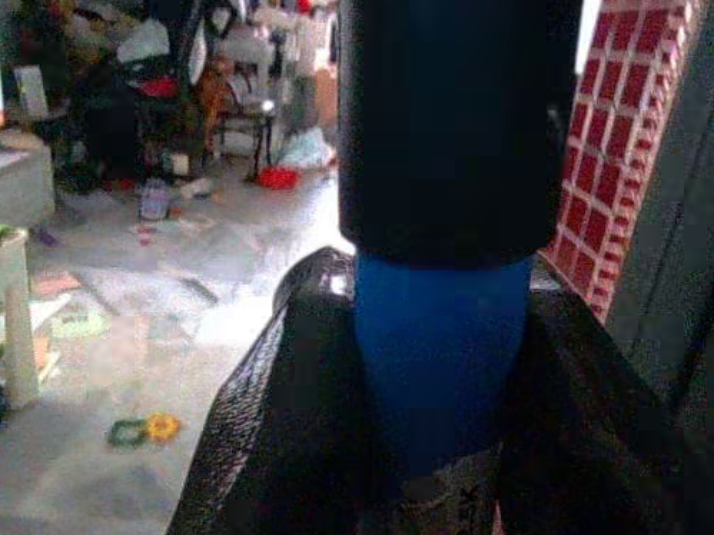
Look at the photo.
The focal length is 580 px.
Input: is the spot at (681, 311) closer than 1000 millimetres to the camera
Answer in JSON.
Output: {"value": true}
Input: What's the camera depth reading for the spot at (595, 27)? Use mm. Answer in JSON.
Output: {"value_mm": 600}
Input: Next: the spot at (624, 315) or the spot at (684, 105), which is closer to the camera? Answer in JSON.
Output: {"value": "spot at (684, 105)"}
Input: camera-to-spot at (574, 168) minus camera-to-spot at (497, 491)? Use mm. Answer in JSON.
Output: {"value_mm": 532}
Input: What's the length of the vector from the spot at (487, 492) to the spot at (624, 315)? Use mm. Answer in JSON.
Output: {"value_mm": 521}
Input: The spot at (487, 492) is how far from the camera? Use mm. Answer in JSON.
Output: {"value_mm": 80}
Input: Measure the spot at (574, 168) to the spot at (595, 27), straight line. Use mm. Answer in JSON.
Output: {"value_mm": 149}
